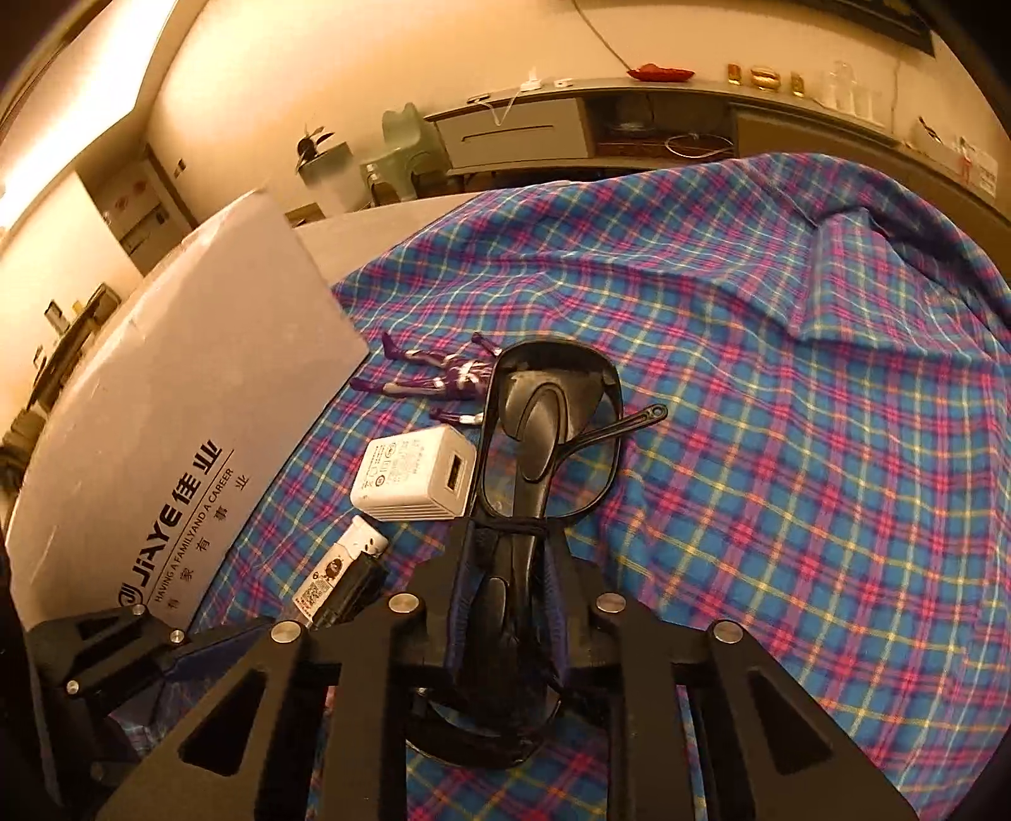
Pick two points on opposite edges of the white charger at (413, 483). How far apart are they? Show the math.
True span ≈ 3.2 cm
Opposite edges: (412, 431), (414, 520)
Span in the image = √((414 - 412)² + (520 - 431)²) = 89 px
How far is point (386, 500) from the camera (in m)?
0.13
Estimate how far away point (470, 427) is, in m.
0.17
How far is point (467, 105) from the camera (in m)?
1.06
